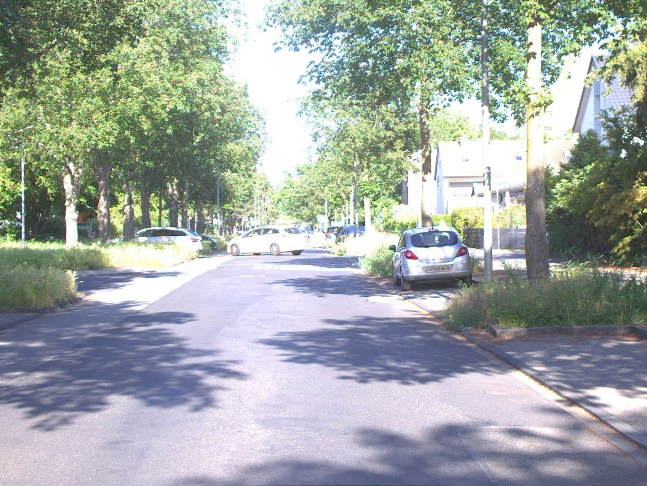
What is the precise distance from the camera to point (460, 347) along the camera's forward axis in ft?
58.5

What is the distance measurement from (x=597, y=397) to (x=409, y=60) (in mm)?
25332

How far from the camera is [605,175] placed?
4149 centimetres

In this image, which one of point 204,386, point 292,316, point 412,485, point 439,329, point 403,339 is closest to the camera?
point 412,485

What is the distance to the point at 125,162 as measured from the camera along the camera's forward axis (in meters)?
57.4

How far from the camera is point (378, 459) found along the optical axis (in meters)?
9.14

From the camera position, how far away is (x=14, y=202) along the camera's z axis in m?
79.1

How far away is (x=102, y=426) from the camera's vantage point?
34.8 feet

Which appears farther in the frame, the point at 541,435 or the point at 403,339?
the point at 403,339

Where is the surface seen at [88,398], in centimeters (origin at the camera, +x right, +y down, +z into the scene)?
(-208, 137, 1230)

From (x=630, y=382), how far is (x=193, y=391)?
14.6 ft

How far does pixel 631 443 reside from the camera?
10155mm

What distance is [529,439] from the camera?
10.2 metres

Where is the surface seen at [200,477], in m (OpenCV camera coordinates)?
(-0.75, 1.41, 8.44)

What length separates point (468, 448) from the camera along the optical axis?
976cm

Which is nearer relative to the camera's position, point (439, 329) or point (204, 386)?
point (204, 386)

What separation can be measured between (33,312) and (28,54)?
15.8 feet

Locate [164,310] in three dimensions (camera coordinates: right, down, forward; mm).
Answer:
(-2872, 1201, 25049)

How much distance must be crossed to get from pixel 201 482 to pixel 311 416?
3001mm

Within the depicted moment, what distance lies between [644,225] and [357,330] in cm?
1928

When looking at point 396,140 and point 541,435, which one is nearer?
point 541,435

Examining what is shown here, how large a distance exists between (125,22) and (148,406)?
61.2 feet

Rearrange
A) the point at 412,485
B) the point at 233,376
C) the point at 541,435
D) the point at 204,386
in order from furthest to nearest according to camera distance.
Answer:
the point at 233,376
the point at 204,386
the point at 541,435
the point at 412,485
